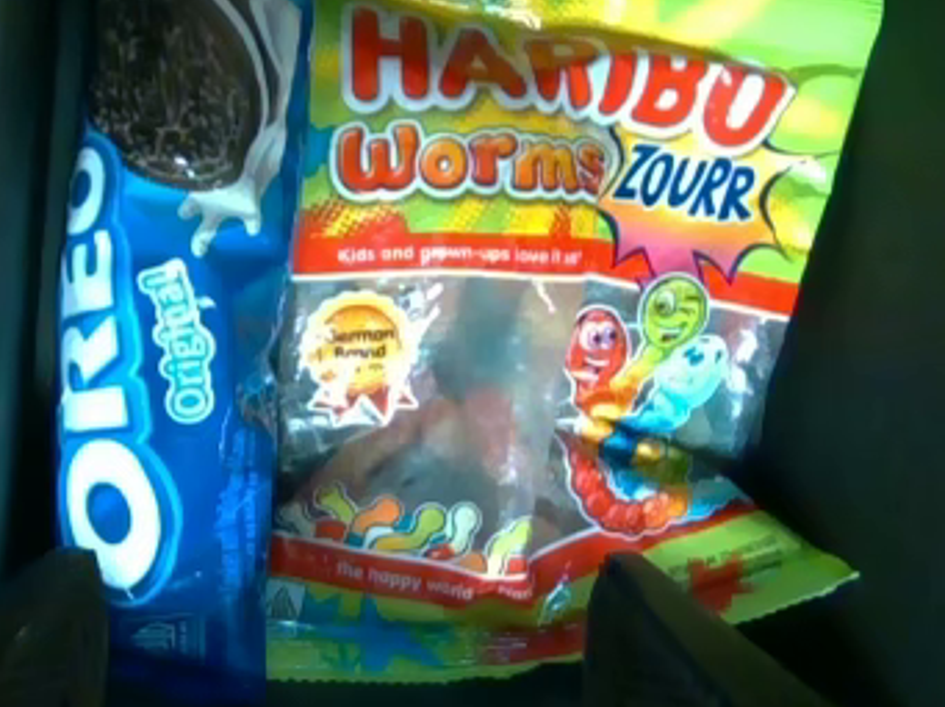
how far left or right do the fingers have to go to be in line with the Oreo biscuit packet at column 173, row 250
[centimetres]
Around 3.1 cm left.
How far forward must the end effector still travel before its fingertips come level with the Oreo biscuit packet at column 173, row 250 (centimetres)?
The Oreo biscuit packet at column 173, row 250 is 8.6 cm ahead.
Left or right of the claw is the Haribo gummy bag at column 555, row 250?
Right, judging by the image.
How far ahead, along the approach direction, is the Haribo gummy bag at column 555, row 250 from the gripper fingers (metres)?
Estimated 0.117 m.
